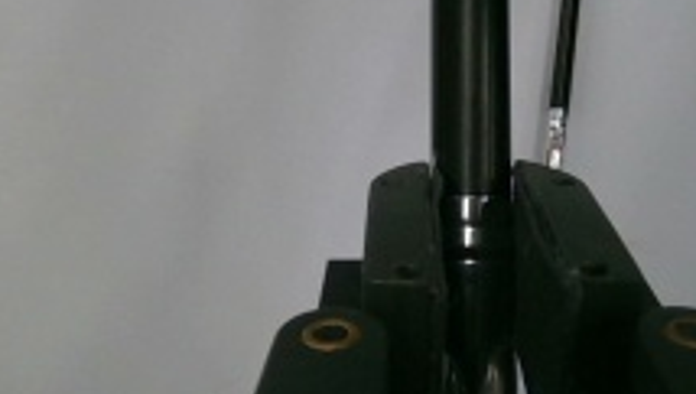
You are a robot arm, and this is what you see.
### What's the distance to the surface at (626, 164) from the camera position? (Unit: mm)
approx. 201 mm

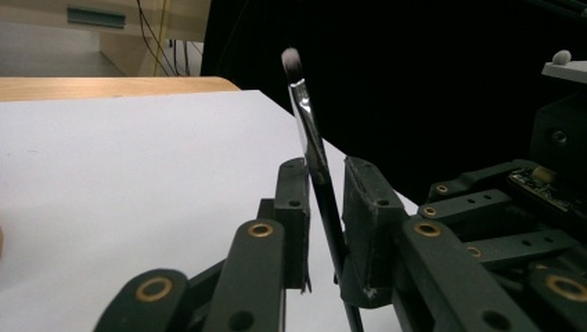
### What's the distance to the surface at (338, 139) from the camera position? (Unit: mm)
approx. 1228 mm

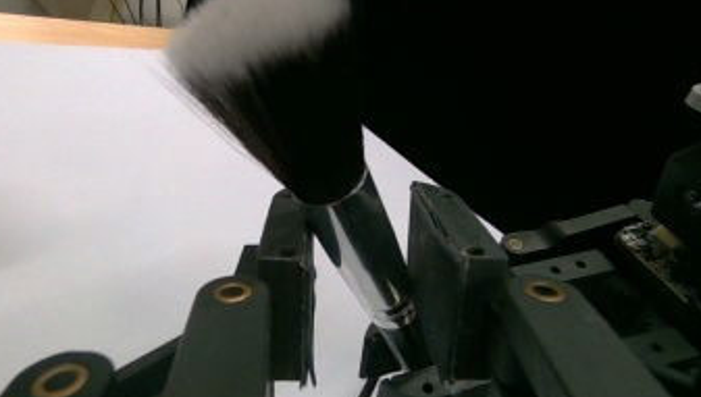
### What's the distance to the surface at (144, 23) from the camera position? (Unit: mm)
approx. 1660 mm

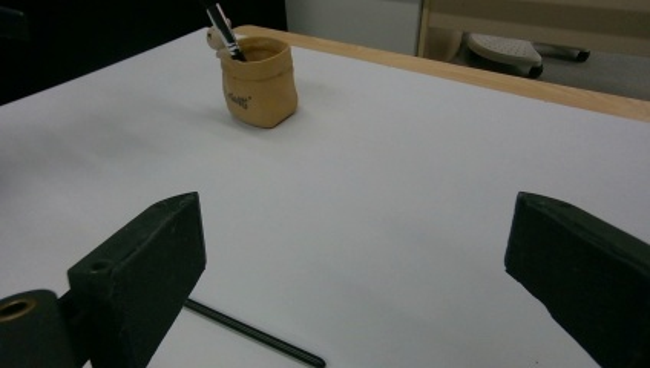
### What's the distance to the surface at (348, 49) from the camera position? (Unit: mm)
approx. 580 mm

